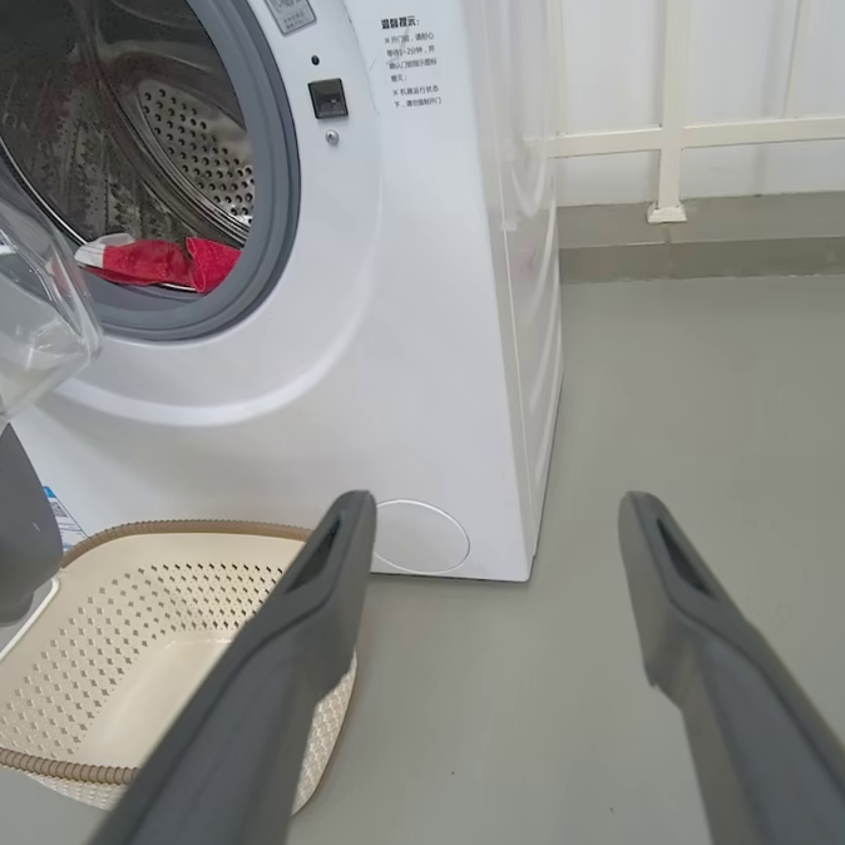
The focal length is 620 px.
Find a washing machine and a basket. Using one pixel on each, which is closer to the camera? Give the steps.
Washing machine: pixel (285, 107), depth ≈ 40.8 cm
Basket: pixel (62, 708), depth ≈ 57.1 cm
Comparison: 40.8 < 57.1
Closer to the camera: washing machine
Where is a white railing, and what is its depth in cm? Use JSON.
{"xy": [675, 136], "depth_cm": 121.6}
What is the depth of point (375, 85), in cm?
37.1
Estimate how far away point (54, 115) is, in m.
0.675
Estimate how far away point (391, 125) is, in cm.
38.3
